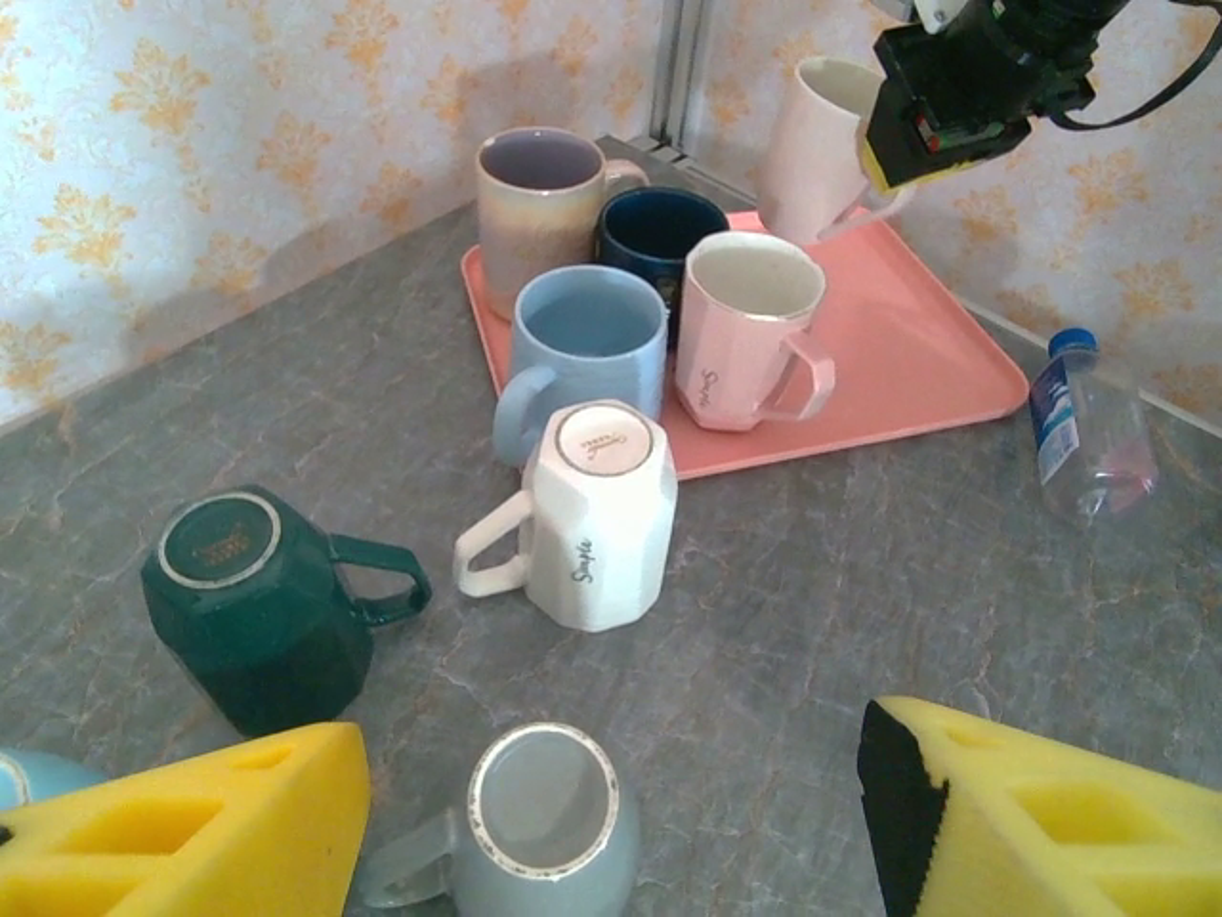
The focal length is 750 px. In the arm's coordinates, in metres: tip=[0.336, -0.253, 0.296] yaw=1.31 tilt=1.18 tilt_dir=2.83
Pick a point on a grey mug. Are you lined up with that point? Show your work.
Grey mug: pixel (541, 835)
Where the gripper would land if lowered straight down: below the image
Offset right in the image ≈ -0.009 m
Offset up in the image ≈ 0.037 m
Image right, in the arm's axes = (cos(yaw), sin(yaw)) = (cos(1.31), sin(1.31)) = (0.258, 0.966)
Image up, in the arm's axes = (-sin(yaw), cos(yaw)) = (-0.966, 0.258)
Move = offset right × image right + offset up × image up = -0.009 × (0.258, 0.966) + 0.037 × (-0.966, 0.258) = (-0.038, 0.001) m
New position = tip + move = (0.336, -0.253) + (-0.038, 0.001) = (0.298, -0.252) m
Length of the move = √((-0.038)² + 0.001²) = 0.038 m
Lined up (within 0.02 m)? 0.038 ≥ 0.02, so no
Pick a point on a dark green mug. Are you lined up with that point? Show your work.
Dark green mug: pixel (252, 602)
Where the gripper would land if lowered straight down: below the image
Offset right in the image ≈ -0.127 m
Offset up in the image ≈ 0.117 m
Image right, in the arm's axes = (cos(yaw), sin(yaw)) = (cos(1.31), sin(1.31)) = (0.258, 0.966)
Image up, in the arm's axes = (-sin(yaw), cos(yaw)) = (-0.966, 0.258)
Move = offset right × image right + offset up × image up = -0.127 × (0.258, 0.966) + 0.117 × (-0.966, 0.258) = (-0.146, -0.092) m
New position = tip + move = (0.336, -0.253) + (-0.146, -0.092) = (0.190, -0.345) m
Length of the move = √((-0.146)² + (-0.092)²) = 0.173 m
Lined up (within 0.02 m)? 0.173 ≥ 0.02, so no
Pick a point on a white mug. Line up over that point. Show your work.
White mug: pixel (592, 511)
Where the gripper would land if lowered straight down: below the image
Offset right in the image ≈ 0.007 m
Offset up in the image ≈ 0.174 m
Image right, in the arm's axes = (cos(yaw), sin(yaw)) = (cos(1.31), sin(1.31)) = (0.258, 0.966)
Image up, in the arm's axes = (-sin(yaw), cos(yaw)) = (-0.966, 0.258)
Move = offset right × image right + offset up × image up = 0.007 × (0.258, 0.966) + 0.174 × (-0.966, 0.258) = (-0.166, 0.052) m
New position = tip + move = (0.336, -0.253) + (-0.166, 0.052) = (0.170, -0.201) m
Length of the move = √((-0.166)² + 0.052²) = 0.174 m
Lined up already (within 0.02 m)? 0.174 ≥ 0.02, so no
